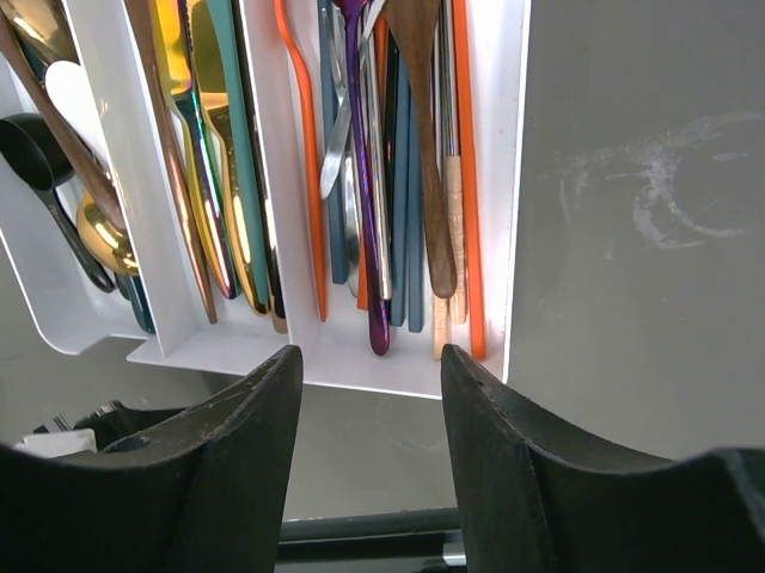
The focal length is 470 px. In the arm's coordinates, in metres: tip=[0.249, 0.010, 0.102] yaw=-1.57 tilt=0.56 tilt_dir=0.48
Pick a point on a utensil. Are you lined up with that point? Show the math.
Utensil: pixel (30, 149)
Going straight down, the gripper lands at: (420, 270)
Offset right in the image ~ -0.196 m
Offset up in the image ~ 0.051 m
Image right, in the arm's axes = (cos(yaw), sin(yaw)) = (cos(-1.57), sin(-1.57)) = (0.001, -1.000)
Image up, in the arm's axes = (-sin(yaw), cos(yaw)) = (1.000, 0.001)
Move = offset right * image right + offset up * image up = -0.196 * (0.001, -1.000) + 0.051 * (1.000, 0.001) = (0.051, 0.196) m
Target = tip + move = (0.249, 0.010) + (0.051, 0.196) = (0.300, 0.206) m
Distance to move = sqrt(0.051**2 + 0.196**2) = 0.203 m
Lined up (within 0.02 m)? 0.203 >= 0.02, so no
